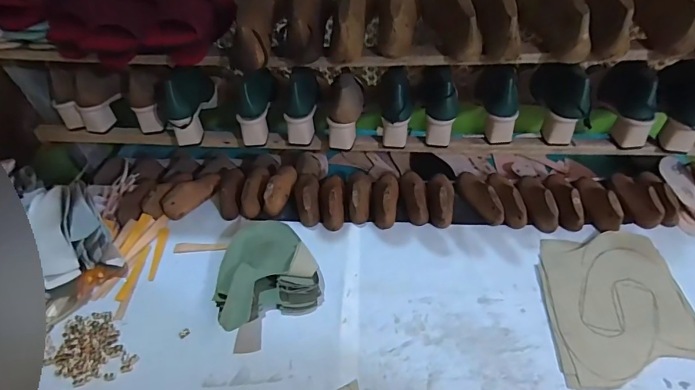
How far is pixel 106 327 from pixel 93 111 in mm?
442

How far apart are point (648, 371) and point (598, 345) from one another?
6.9 centimetres

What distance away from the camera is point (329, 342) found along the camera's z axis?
65.7 centimetres

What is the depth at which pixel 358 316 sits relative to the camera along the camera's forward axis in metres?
0.69

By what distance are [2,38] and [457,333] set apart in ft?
2.91

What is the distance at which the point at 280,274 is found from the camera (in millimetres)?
689

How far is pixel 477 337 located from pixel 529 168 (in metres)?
0.58

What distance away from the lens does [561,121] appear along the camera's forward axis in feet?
2.49

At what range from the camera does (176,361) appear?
652 mm

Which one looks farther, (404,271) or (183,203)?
(183,203)

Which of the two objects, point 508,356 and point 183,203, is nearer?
point 508,356

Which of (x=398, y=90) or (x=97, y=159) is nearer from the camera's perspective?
(x=398, y=90)

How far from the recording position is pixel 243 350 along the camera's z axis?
0.66 metres

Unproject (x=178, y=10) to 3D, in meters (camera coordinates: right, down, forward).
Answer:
(-0.279, -0.303, 0.671)

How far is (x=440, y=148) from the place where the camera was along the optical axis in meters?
0.80

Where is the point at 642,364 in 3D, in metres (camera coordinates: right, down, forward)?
(0.433, 0.249, 0.599)

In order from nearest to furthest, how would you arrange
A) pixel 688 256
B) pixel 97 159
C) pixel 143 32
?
pixel 143 32
pixel 688 256
pixel 97 159

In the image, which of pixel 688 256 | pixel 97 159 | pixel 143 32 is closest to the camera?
pixel 143 32

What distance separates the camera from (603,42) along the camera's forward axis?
607 millimetres

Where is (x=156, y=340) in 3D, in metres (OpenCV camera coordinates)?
(-0.317, 0.243, 0.678)

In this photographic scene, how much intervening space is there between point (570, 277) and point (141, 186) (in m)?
0.88

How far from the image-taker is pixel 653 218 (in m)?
0.75

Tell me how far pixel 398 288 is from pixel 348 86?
0.38m
